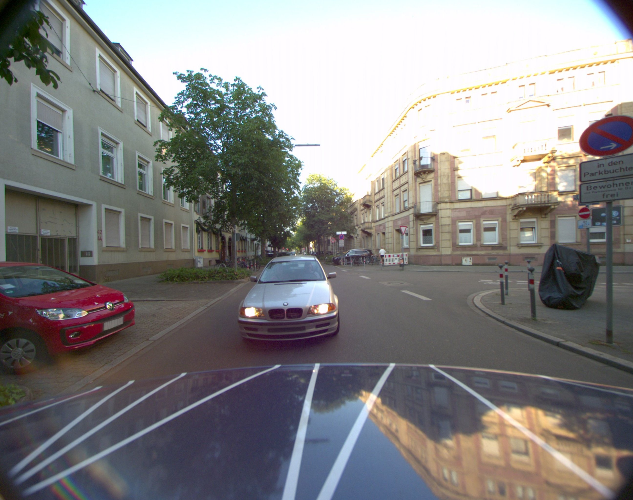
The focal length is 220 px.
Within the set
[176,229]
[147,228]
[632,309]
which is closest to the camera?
[632,309]

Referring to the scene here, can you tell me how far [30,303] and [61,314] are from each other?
45 centimetres

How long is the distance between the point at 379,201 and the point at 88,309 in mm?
27405

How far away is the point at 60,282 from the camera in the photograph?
13.5 ft

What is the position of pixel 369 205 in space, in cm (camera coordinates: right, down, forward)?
(705, -639, 3045)

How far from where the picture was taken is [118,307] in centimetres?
409

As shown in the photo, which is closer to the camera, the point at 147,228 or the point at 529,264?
the point at 529,264

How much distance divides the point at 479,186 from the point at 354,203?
22.0m

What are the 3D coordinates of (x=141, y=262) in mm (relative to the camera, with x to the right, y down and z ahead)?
(-10630, 604, 13399)

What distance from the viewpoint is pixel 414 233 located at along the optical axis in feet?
63.7

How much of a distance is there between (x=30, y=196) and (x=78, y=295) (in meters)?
7.81

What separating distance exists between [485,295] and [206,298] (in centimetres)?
1010

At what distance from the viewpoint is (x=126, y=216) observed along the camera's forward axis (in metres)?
12.3

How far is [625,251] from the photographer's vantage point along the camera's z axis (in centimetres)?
1473

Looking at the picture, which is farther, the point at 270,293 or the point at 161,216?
the point at 161,216

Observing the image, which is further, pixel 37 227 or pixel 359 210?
pixel 359 210

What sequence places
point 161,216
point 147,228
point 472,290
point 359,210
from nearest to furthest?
1. point 472,290
2. point 147,228
3. point 161,216
4. point 359,210

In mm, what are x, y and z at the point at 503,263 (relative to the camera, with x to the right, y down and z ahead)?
(13917, 823, 16679)

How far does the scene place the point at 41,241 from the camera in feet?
28.7

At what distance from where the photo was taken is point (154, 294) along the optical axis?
889 centimetres

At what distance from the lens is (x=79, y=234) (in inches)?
400

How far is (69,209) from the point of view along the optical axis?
9.86 meters

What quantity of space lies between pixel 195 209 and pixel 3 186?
1385 cm
